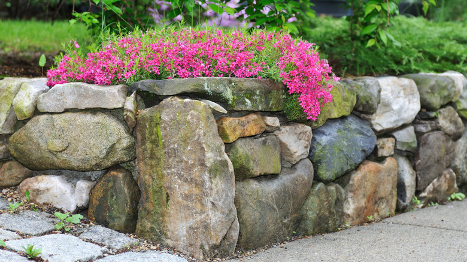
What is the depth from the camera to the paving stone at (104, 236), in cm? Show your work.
Edges: (87, 229), (135, 245)
Real span across the view ≈ 32.7 cm
Apparent span = √((135 − 87)² + (245 − 229)²) = 51 px
Focal length ≈ 420 px
Distance from the camera = focal length × real span / apparent span = 420 × 32.7 / 51 = 269.3 cm
